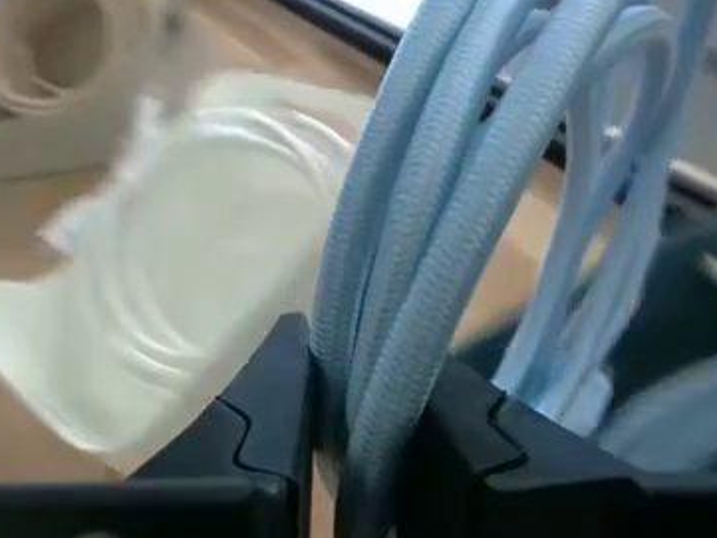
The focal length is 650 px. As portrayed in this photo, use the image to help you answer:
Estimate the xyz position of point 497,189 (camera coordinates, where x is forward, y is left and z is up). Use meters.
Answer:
(0.074, -0.015, 0.009)

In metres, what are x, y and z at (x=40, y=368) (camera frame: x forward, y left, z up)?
(0.282, 0.144, -0.045)

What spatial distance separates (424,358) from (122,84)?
1.328 feet

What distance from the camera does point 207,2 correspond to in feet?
2.031

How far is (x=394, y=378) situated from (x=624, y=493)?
36 millimetres

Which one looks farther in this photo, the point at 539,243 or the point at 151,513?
the point at 539,243

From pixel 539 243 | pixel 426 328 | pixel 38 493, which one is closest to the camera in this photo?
pixel 38 493

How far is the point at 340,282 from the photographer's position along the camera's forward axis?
0.086 metres

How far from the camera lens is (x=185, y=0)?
635 mm

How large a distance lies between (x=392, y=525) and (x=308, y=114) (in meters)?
0.264

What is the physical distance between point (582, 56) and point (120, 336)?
275 millimetres

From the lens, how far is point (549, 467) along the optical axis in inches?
2.55

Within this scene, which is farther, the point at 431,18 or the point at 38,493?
the point at 431,18

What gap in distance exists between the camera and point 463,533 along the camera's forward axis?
2.82 inches

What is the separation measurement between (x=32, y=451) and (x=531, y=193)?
0.294 metres

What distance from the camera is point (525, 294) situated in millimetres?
316

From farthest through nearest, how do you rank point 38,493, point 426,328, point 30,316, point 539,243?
point 539,243, point 30,316, point 426,328, point 38,493

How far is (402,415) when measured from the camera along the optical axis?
0.079m

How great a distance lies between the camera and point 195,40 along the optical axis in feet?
1.883

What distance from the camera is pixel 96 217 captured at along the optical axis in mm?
316

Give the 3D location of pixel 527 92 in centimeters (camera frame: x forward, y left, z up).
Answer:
(7.5, -1.9, 2.0)

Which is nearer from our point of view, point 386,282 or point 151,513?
point 151,513

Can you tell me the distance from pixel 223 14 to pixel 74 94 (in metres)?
0.224
